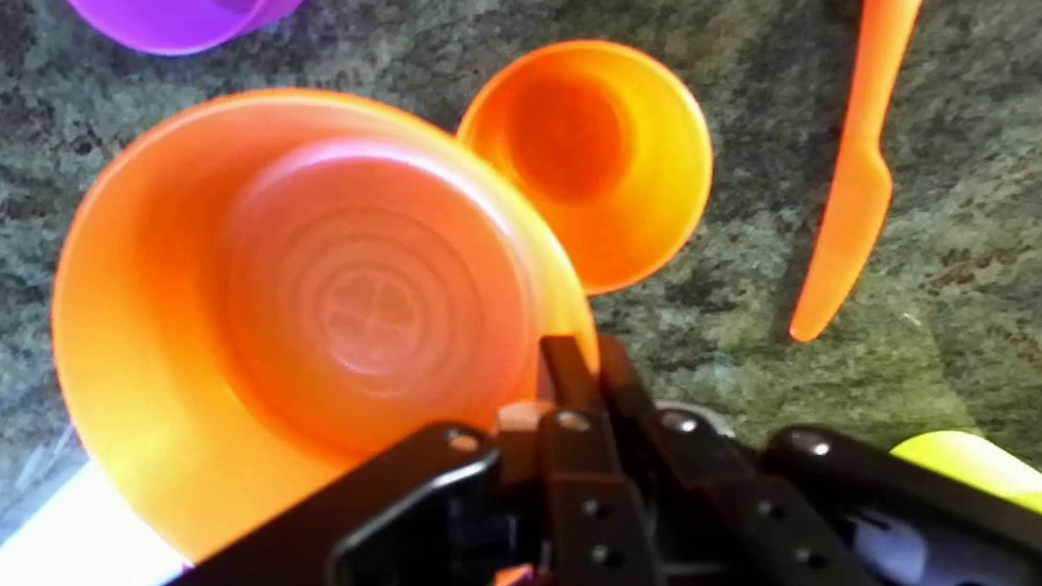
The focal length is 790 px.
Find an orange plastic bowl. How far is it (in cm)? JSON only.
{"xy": [318, 283], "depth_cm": 20.1}
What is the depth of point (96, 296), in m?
0.170
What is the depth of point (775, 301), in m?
0.328
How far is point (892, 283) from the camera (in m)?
0.320
